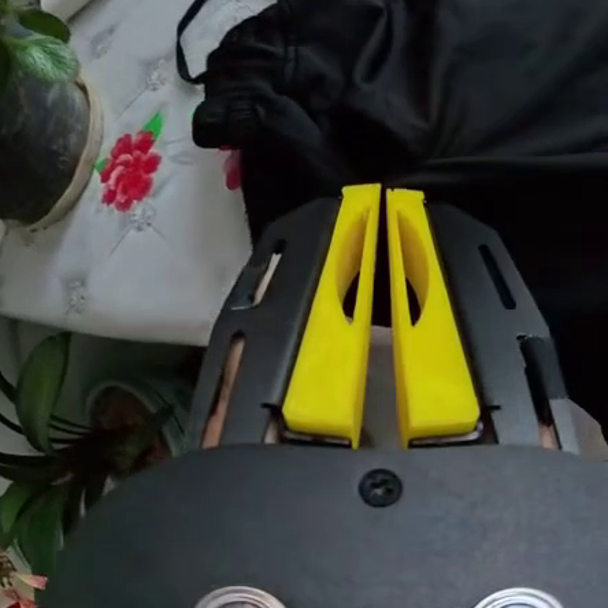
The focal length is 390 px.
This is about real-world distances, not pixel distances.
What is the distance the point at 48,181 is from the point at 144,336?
170mm

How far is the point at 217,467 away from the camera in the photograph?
0.061 m

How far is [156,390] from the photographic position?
778mm

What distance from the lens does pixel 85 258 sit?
365mm

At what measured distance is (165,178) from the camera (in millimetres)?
322

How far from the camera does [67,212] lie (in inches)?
14.74

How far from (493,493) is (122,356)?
0.902m

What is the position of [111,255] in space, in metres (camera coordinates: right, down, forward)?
(-0.184, -0.036, 0.350)

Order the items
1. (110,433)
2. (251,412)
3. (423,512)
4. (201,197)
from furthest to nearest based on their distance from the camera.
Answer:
1. (110,433)
2. (201,197)
3. (251,412)
4. (423,512)

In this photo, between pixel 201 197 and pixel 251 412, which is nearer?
pixel 251 412

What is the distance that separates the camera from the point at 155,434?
713 mm

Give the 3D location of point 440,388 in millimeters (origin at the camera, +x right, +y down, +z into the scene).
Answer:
(25, 17, 70)

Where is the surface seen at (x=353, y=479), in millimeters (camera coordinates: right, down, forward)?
(6, 27, 57)

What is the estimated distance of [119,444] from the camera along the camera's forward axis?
2.346 feet

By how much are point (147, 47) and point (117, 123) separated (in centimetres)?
8.7

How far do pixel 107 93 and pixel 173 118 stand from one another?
11.8 centimetres

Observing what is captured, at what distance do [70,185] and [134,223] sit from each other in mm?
90

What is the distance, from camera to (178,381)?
2.715 feet

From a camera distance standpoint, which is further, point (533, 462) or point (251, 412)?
point (251, 412)

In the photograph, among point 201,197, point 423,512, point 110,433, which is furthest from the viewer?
point 110,433

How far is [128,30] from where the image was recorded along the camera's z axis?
0.343 meters

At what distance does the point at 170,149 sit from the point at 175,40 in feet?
0.392

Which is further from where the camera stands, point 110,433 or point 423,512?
point 110,433
